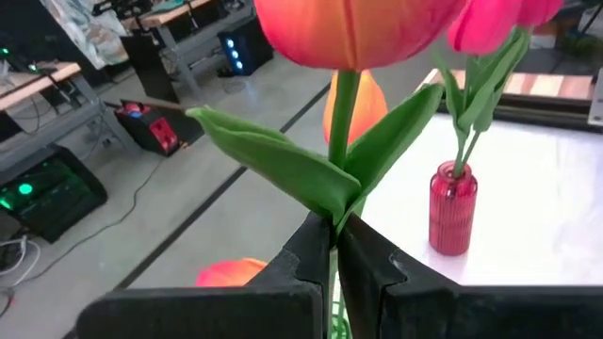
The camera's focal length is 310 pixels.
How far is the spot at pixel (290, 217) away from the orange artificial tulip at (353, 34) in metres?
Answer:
1.68 meters.
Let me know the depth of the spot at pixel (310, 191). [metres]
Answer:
0.09 meters.
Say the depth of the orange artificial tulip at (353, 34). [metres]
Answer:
0.07 meters.
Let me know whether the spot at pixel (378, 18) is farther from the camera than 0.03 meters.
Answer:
Yep.
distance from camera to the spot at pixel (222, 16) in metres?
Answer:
3.38 meters.
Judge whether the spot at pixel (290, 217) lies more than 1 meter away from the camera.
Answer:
Yep.
